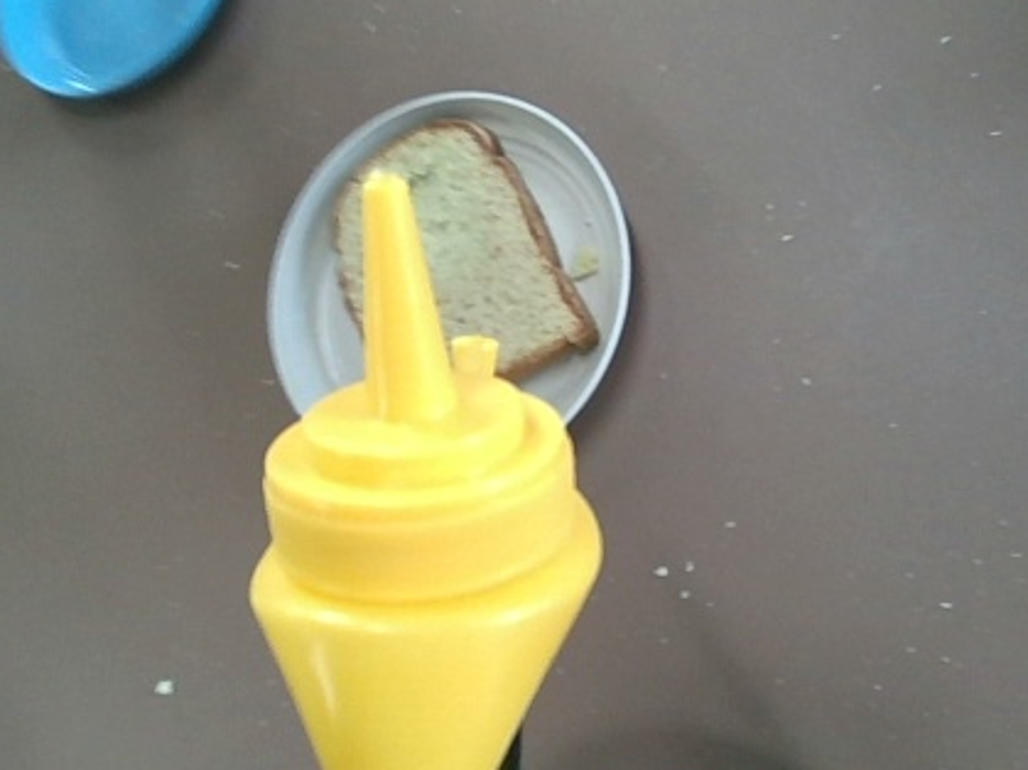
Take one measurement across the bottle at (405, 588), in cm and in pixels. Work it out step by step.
Physical size ≈ 3.6 cm
Edges: (273, 541), (559, 644)
Size in the image = √((559 − 273)² + (644 − 541)²) = 304 px
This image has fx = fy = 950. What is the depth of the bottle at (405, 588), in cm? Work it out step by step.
Depth = focal length × physical size ÷ size in the image = 950 × 3.6 ÷ 304 = 11.2 cm
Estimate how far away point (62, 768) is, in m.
0.56
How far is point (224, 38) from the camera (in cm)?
58.1
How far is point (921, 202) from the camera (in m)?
0.41
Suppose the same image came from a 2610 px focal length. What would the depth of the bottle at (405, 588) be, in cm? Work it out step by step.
Depth = focal length × physical size ÷ size in the image = 2610 × 3.6 ÷ 304 = 30.9 cm
